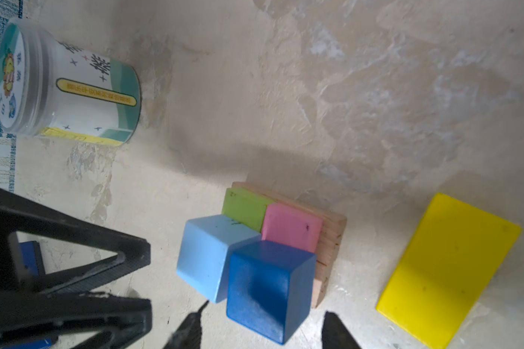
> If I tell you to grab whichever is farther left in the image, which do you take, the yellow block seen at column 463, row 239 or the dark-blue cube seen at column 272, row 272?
the dark-blue cube
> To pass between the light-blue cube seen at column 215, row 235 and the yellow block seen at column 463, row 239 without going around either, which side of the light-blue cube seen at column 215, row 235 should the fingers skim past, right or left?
right
